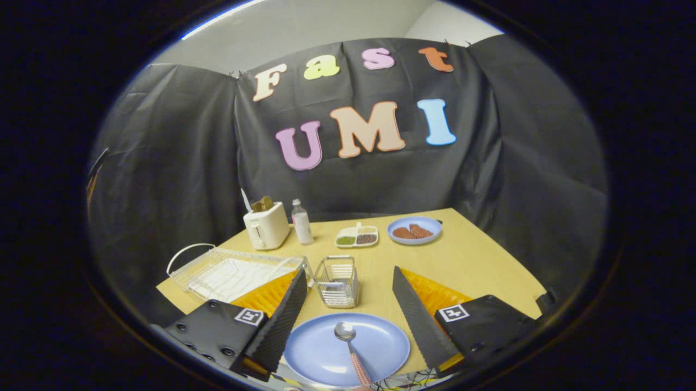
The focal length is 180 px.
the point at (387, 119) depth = 87cm
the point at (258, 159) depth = 109cm
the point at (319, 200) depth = 107cm
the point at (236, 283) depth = 42cm
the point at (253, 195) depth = 117cm
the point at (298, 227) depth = 67cm
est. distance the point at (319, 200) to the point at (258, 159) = 56cm
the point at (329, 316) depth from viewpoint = 27cm
